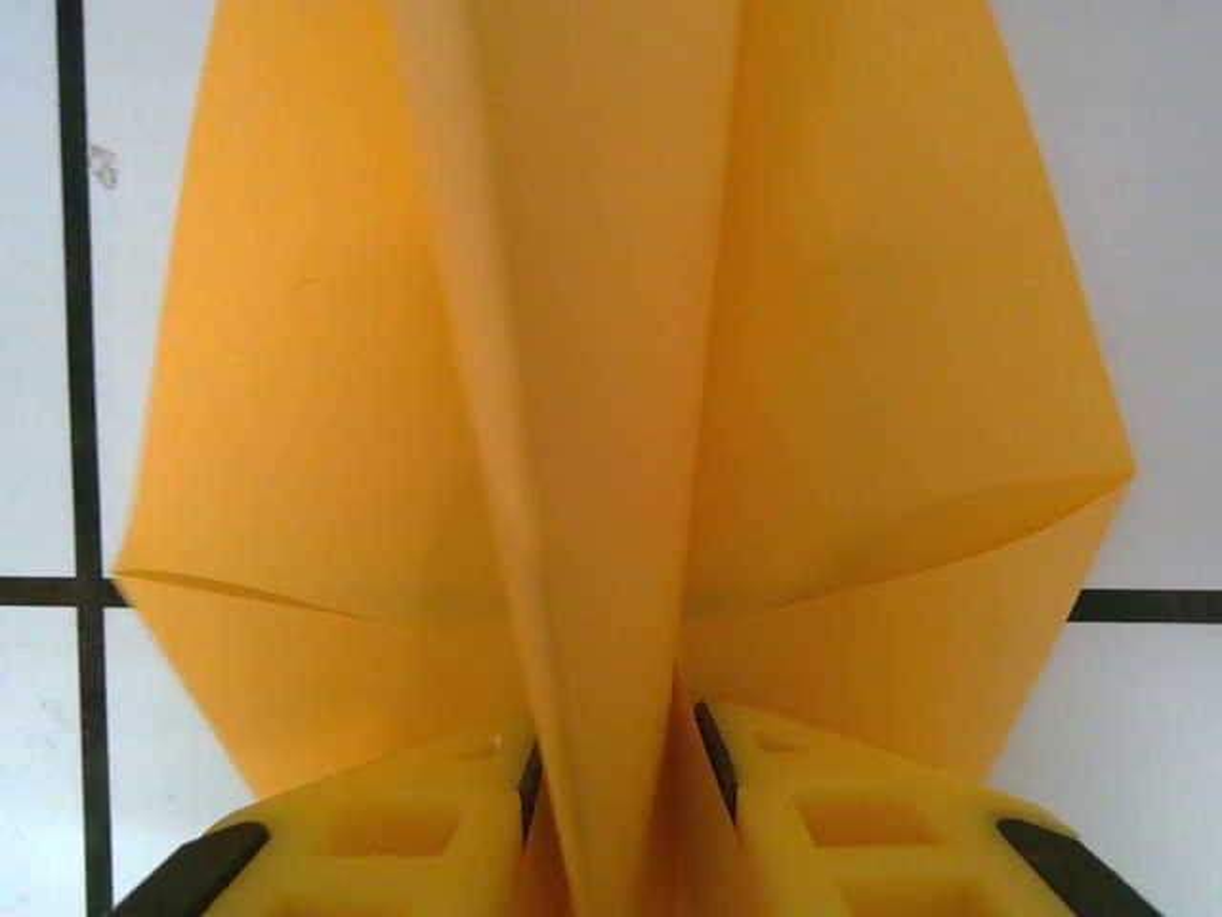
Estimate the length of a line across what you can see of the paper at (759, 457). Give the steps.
Physical size ≈ 12.2 cm
Opposite edges: (146, 457), (1129, 457)
Size in the image = 1129 - 146 = 983 px
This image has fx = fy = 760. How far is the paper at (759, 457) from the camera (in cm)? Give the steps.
Distance from the camera = focal length · physical size / size in the image = 760 · 12.2 / 983 = 9.4 cm
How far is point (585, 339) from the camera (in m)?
0.087
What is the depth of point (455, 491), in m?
0.095
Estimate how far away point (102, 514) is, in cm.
10.0
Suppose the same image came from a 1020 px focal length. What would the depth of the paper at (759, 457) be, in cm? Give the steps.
Distance from the camera = focal length · physical size / size in the image = 1020 · 12.2 / 983 = 12.7 cm
